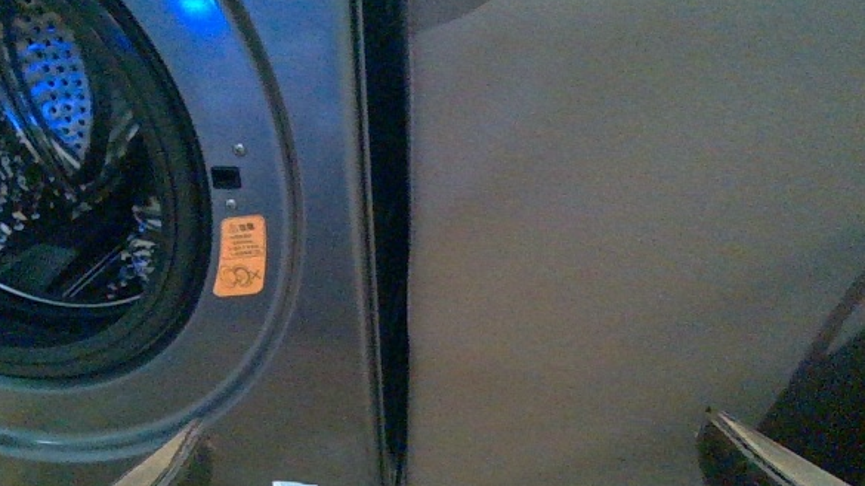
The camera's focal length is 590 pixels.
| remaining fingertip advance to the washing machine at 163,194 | 11.7 inches |
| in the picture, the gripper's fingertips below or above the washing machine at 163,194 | Below |
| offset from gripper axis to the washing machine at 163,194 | Left: 6.4 inches, then down: 2.7 inches |
